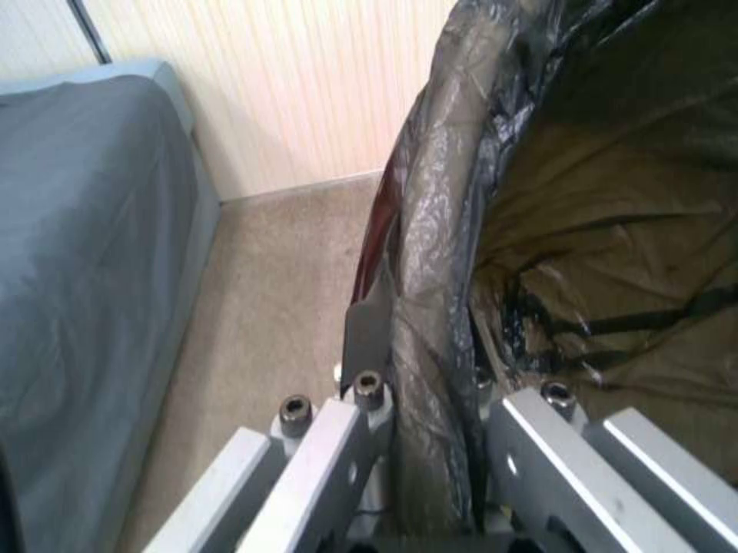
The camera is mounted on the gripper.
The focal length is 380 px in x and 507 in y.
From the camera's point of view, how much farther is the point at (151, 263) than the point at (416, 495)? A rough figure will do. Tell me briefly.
Depth difference is 0.48 metres.
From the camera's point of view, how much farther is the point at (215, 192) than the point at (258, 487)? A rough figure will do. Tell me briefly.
Depth difference is 0.80 metres.
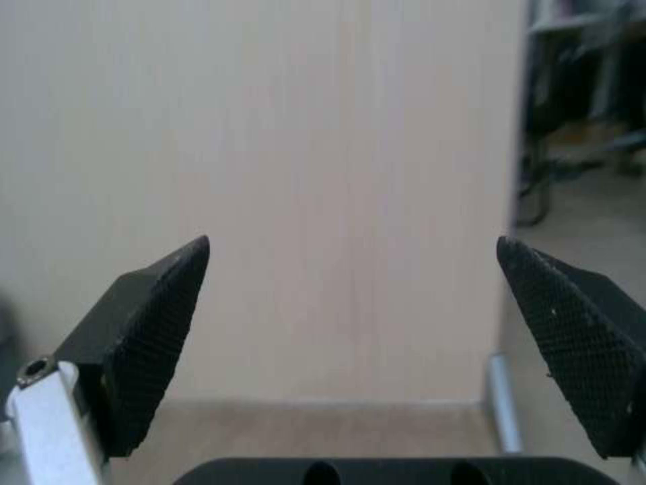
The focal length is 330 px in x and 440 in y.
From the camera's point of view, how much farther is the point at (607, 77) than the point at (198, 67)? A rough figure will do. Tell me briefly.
Depth difference is 1.56 metres.
